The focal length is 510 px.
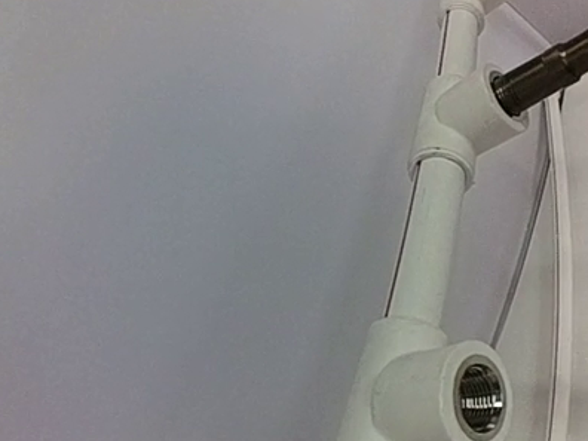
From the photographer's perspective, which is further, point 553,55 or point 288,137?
point 288,137

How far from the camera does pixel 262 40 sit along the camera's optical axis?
0.650 m

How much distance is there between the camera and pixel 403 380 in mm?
151

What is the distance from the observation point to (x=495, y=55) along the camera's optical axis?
82.5 centimetres

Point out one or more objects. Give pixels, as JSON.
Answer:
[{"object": "water faucet", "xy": [553, 64]}]

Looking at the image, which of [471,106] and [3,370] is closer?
[471,106]

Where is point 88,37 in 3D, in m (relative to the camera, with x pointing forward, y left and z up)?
(0.568, 0.255, 0.228)

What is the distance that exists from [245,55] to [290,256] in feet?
0.873

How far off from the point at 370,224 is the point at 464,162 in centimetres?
42.6

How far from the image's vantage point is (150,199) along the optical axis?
0.562 m

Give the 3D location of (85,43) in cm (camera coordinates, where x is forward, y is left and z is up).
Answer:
(56.6, 25.7, 22.0)

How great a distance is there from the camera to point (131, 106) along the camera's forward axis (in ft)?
1.880

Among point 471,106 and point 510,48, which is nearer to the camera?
point 471,106

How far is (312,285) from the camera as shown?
613 millimetres

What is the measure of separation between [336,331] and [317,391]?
7.7 centimetres

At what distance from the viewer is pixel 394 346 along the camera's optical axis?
171mm

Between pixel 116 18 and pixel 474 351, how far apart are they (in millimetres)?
600

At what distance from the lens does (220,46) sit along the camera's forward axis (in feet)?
2.059
